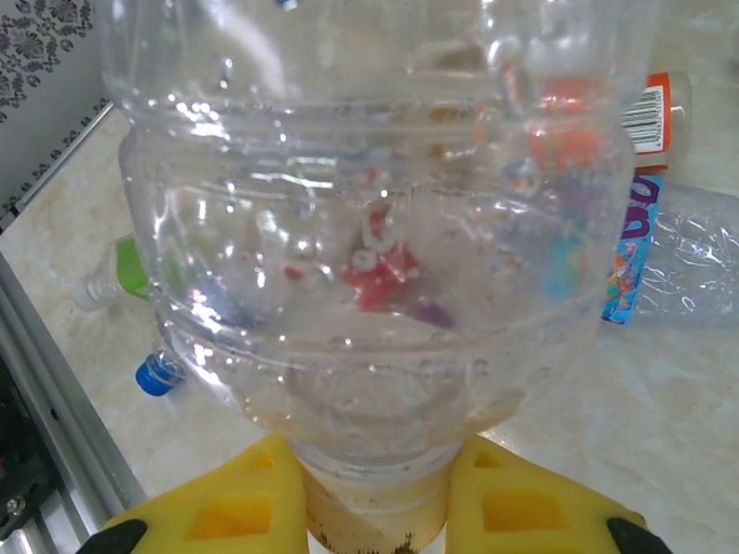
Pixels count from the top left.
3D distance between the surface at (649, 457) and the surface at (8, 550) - 48.6 cm
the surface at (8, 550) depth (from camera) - 39.3 cm
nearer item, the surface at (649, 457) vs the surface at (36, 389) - the surface at (649, 457)
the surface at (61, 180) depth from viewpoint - 56.2 cm
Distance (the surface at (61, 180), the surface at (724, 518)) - 66.7 cm
